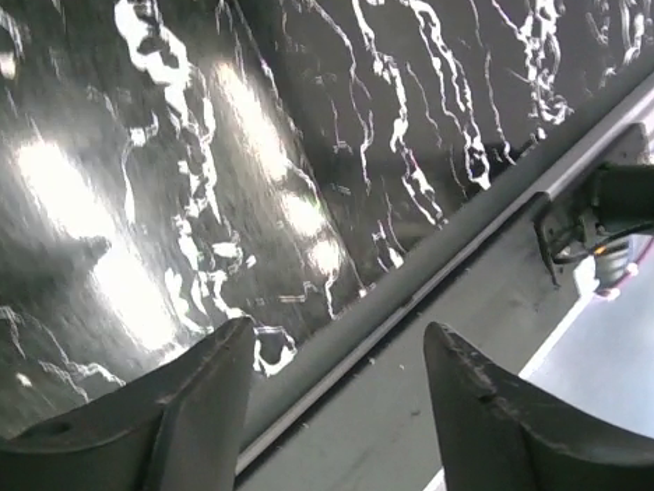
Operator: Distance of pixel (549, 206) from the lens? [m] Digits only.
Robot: 0.460
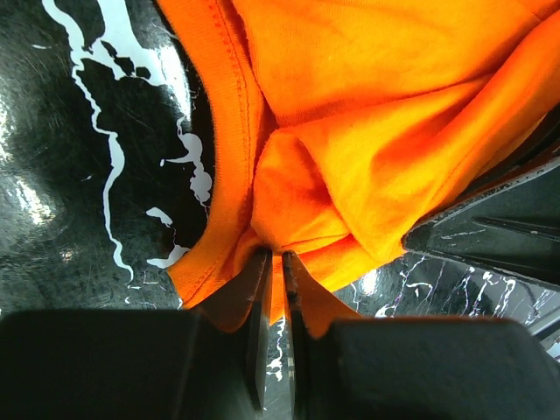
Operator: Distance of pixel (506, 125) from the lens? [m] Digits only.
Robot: 0.163
